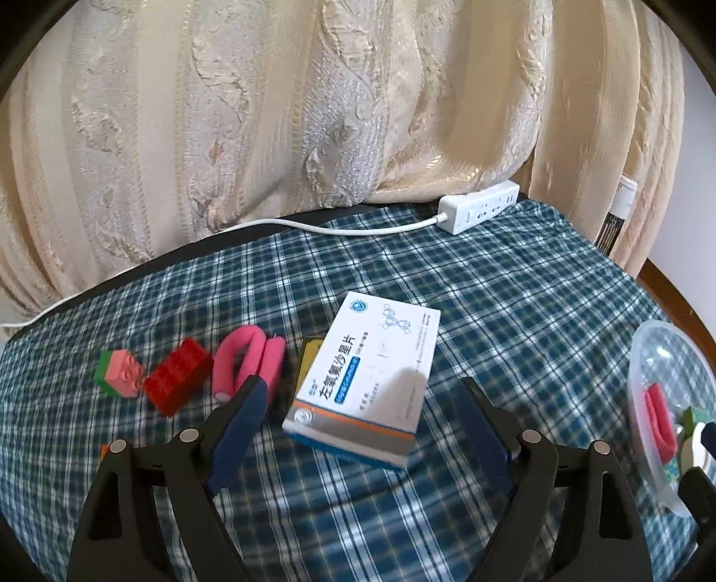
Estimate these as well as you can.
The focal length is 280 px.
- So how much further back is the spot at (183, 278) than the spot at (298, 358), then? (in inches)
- 3.2 inches
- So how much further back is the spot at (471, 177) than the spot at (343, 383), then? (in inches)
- 6.2 inches
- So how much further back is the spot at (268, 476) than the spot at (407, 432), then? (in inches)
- 1.0 inches
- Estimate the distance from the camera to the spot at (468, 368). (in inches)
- 7.6 inches
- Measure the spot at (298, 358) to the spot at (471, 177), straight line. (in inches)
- 11.2 inches
